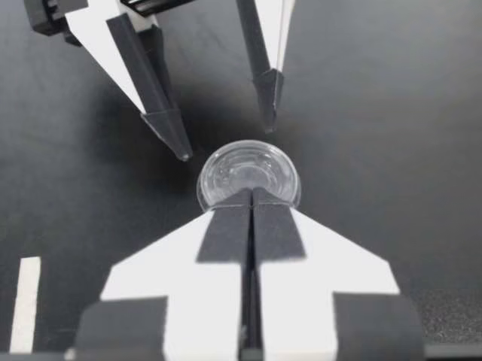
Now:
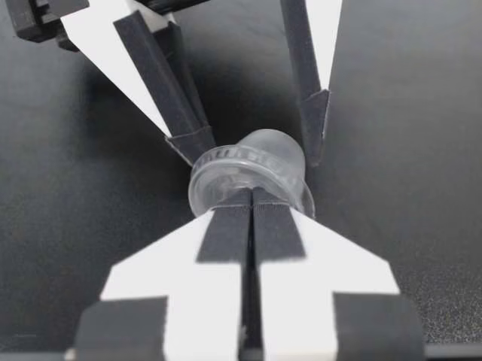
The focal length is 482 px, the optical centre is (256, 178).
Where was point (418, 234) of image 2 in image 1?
[383, 246]
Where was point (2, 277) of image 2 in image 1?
[50, 284]
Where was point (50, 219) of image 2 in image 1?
[86, 237]
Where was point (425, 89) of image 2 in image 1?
[390, 128]
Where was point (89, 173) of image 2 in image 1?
[117, 200]
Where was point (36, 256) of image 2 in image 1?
[76, 266]
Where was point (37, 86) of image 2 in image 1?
[73, 131]
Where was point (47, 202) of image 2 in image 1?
[83, 224]
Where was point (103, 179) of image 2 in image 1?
[128, 205]
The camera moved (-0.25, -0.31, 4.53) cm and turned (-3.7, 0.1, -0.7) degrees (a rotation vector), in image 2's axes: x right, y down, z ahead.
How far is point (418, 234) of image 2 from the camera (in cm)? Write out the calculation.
In image 1: (383, 246)
Lens distortion: small
With the camera's turn undone = (383, 246) rotated by (3.7, -0.1, 0.7) degrees = (381, 216)
Disparity in x = 381 - 418 = -37 px
Pixels from centre = 381 - 256 = 125 px
Depth = (focal length · move right - pixels from centre · move ahead) / disparity = (482 · (-0.25) - 125 · 4.53) / (-37) = (-120.5 - 566.25) / (-37) = -686.75 / (-37) = 18.6 cm
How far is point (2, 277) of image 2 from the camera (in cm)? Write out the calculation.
In image 1: (50, 284)
Lens distortion: small
With the camera's turn undone = (50, 284) rotated by (3.7, -0.1, 0.7) degrees = (50, 249)
Disparity in x = 50 - 2 = 48 px
Pixels from centre = 50 - 256 = -206 px
Depth = (focal length · move right - pixels from centre · move ahead) / disparity = (482 · (-0.25) - (-206) · 4.53) / 48 = (-120.5 - (-933.18)) / 48 = 812.68 / 48 = 16.9 cm
